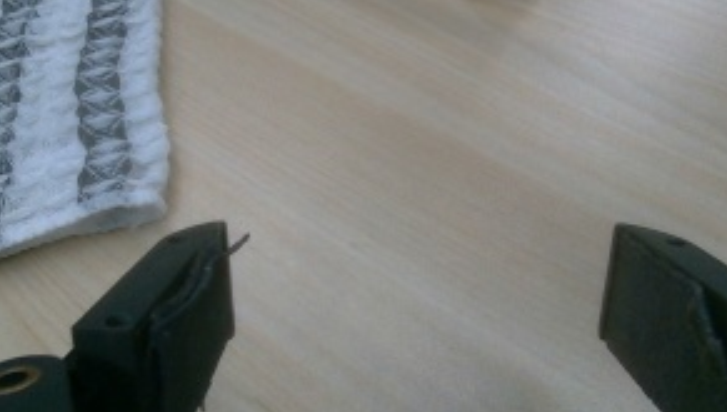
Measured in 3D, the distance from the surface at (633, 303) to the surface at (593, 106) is 101 millimeters.
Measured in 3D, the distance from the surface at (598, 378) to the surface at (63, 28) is 202 millimeters.
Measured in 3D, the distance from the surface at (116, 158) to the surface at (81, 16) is 74 millimeters.
